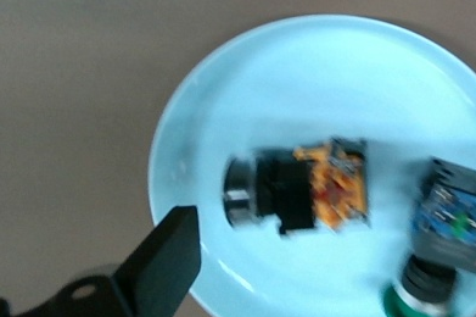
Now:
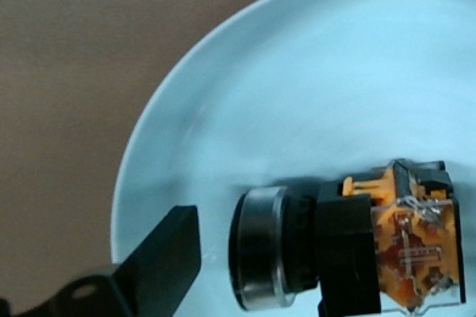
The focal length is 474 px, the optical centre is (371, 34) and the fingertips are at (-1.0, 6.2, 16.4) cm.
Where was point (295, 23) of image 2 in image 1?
[269, 47]
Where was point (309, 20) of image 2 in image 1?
[279, 45]
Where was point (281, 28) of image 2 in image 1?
[260, 49]
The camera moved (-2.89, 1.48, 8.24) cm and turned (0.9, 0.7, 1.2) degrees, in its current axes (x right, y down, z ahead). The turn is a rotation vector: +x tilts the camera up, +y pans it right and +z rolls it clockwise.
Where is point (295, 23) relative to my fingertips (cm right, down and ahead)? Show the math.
Same point in image 1: (269, 47)
Lens distortion: small
Corrected for the turn = (269, 47) rotated by (-0.9, -0.7, -1.2) degrees = (263, 57)
Parallax in y = 57 - 23 = 34 px
Pixels from centre = 57 - 34 = 23 px
Depth = (focal length * move down - pixels from centre * move ahead) / parallax = (474 * 1.48 - 23 * 8.24) / 34 = (701.52 - 189.52) / 34 = 512 / 34 = 15.1 cm
Right of the camera = (x - centre x) * depth / focal length = (295 - 371) * 15.1 / 474 = -2.4 cm
Down from the camera = (y - centre y) * depth / focal length = (23 - 34) * 15.1 / 474 = -0.4 cm
From the fingertips = (right, down, depth) - fingertips = (-2.4, -0.4, 15.1) - (-1.0, 6.2, 16.4) = (-1.4, -6.6, -1.3) cm
Between the fingers? no
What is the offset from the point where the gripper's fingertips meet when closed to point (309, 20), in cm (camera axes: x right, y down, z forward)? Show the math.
Same point in image 1: (279, 45)
Lens distortion: small
Corrected for the turn = (279, 45) rotated by (-0.9, -0.7, -1.2) degrees = (273, 54)
Parallax in x = 273 - 309 = -36 px
Pixels from centre = 273 - 371 = -98 px
Depth = (focal length * move right - pixels from centre * move ahead) / parallax = (474 * (-2.89) - (-98) * 8.24) / (-36) = (-1369.86 - (-807.52)) / (-36) = -562.34 / (-36) = 15.6 cm
Right of the camera = (x - centre x) * depth / focal length = (309 - 371) * 15.6 / 474 = -2.0 cm
Down from the camera = (y - centre y) * depth / focal length = (20 - 34) * 15.6 / 474 = -0.5 cm
From the fingertips = (right, down, depth) - fingertips = (-2.0, -0.5, 15.6) - (-1.0, 6.2, 16.4) = (-1.0, -6.7, -0.8) cm
Between the fingers? no
